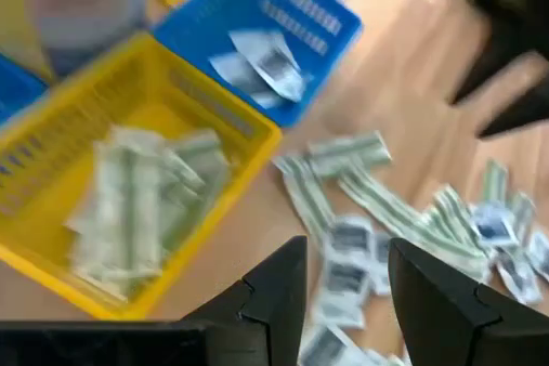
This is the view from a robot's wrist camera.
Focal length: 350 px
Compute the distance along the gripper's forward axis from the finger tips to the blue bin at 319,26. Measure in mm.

Approx. 273 mm.

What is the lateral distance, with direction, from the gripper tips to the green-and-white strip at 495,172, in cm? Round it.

Right 19 cm.

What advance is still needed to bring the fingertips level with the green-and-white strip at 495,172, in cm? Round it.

Approx. 29 cm.

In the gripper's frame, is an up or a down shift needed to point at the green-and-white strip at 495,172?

Down.

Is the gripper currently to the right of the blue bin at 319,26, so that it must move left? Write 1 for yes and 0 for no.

1

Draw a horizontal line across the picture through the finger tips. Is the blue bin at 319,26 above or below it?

Above.

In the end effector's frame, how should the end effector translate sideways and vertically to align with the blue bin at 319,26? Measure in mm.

Left 12 mm, up 95 mm.

